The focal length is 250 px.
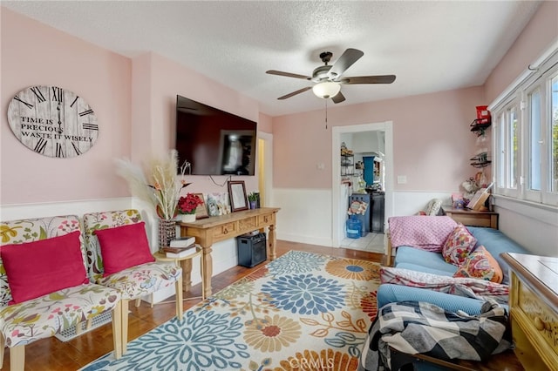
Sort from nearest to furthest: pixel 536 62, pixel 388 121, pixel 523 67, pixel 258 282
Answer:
pixel 536 62 → pixel 523 67 → pixel 258 282 → pixel 388 121

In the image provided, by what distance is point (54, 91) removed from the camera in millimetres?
2109

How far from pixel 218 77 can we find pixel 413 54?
2.24 metres

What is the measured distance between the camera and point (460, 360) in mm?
902

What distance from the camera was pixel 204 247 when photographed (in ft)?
8.48

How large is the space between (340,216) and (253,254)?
1.93 m

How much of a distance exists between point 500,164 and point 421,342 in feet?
9.73

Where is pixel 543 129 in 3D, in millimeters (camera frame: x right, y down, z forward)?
(1964, -417, 1855)

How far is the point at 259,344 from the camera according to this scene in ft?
6.11

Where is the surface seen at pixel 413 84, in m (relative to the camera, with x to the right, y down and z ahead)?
(1.81, -1.37, 3.37)

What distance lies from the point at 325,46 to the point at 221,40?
0.98m

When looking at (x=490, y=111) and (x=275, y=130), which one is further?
(x=275, y=130)

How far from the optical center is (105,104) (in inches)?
97.1

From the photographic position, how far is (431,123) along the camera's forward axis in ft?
12.3

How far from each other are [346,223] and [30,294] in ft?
15.1

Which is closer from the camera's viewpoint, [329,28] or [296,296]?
[329,28]

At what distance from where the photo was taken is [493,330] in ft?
3.15

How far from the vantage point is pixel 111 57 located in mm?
2506

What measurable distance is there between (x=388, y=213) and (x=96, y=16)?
4190mm

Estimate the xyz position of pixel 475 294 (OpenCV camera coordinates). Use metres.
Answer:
(1.04, 0.58, 1.32)

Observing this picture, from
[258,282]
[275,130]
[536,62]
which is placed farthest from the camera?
[275,130]

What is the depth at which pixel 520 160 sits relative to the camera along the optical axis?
2.28m

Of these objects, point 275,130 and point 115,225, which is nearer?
point 115,225
